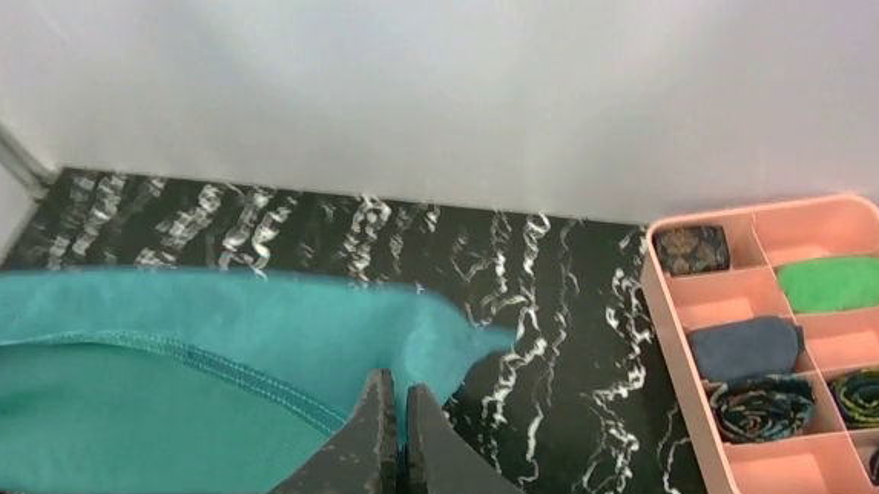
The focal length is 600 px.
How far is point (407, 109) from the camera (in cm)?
65.4
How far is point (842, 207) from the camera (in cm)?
61.7
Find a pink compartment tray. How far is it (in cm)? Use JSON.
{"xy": [810, 471], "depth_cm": 54.9}
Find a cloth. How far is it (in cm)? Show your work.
Position in the image: (766, 407)
Edges: (715, 415), (814, 402)
Apparent size = sqrt((814 - 715)^2 + (415 - 402)^2) = 100 px
Actual size ≈ 8.9 cm
Depth = focal length * actual size / apparent size = 600 * 8.9 / 100 = 53.4 cm
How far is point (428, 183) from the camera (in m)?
0.757
